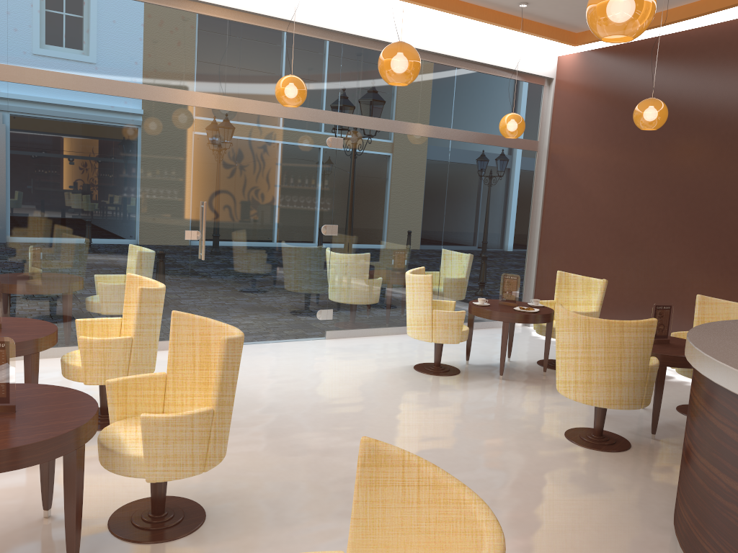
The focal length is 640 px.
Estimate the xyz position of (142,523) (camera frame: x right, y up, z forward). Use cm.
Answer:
(-113, -123, 319)

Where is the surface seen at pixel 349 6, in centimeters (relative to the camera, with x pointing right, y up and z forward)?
(-22, 299, 705)

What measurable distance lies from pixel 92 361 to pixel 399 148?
468cm

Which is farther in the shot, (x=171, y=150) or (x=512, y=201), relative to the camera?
(x=512, y=201)

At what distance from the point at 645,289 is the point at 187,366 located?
5.96 m

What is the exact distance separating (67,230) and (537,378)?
15.7ft

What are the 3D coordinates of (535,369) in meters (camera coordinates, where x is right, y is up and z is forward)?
(1.78, -1.00, 6.83)

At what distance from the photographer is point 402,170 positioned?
7.83m

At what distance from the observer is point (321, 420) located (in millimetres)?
4877

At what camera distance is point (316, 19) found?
22.6 ft

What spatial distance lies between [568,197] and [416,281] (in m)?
3.51

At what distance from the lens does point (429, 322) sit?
243 inches

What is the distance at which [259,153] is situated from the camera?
685 cm

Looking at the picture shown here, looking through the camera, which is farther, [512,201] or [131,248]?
[512,201]

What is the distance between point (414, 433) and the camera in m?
4.72

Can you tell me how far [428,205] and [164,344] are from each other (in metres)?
3.61

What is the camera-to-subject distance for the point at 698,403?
3116mm

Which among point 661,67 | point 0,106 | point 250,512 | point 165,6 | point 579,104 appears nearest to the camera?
point 250,512

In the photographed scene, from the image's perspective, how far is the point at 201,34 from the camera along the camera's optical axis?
6362 mm

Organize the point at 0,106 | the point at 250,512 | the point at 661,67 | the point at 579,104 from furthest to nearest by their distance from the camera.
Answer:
the point at 579,104 → the point at 661,67 → the point at 0,106 → the point at 250,512

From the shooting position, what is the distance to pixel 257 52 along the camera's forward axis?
6.68 meters

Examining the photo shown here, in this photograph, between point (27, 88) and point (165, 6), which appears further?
point (165, 6)

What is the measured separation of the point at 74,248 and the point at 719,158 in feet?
21.8
